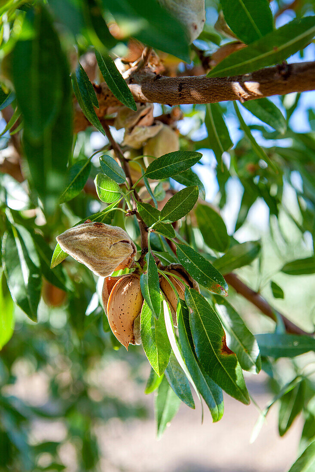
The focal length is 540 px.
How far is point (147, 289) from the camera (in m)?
0.24
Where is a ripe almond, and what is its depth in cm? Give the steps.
Pixel: (98, 246)
Edges: (57, 236), (133, 255)
Apparent size = √((133 − 57)² + (255 − 236)²) = 78 px
Actual size ≈ 3.8 cm
Distance = focal length × actual size ÷ apparent size = 540 × 3.8 ÷ 78 = 26.3 cm
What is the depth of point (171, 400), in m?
0.39
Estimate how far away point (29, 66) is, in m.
0.19
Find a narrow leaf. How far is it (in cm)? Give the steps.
Pixel: (197, 368)
Edges: (180, 300), (219, 419)
Apparent size = √((219 − 180)² + (419 − 300)²) = 125 px
Actual size ≈ 6.1 cm
Distance = focal length × actual size ÷ apparent size = 540 × 6.1 ÷ 125 = 26.4 cm
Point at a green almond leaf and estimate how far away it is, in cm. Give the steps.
Pixel: (44, 107)
Edges: (37, 10), (51, 212)
Apparent size = √((51 − 37)² + (212 − 10)²) = 202 px
Actual size ≈ 7.4 cm
Distance = focal length × actual size ÷ apparent size = 540 × 7.4 ÷ 202 = 19.8 cm
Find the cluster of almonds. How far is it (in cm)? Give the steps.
Pixel: (120, 288)
Edges: (76, 227), (175, 325)
Apparent size = √((175 − 76)² + (325 − 227)²) = 139 px
Actual size ≈ 6.9 cm
Distance = focal length × actual size ÷ apparent size = 540 × 6.9 ÷ 139 = 26.8 cm
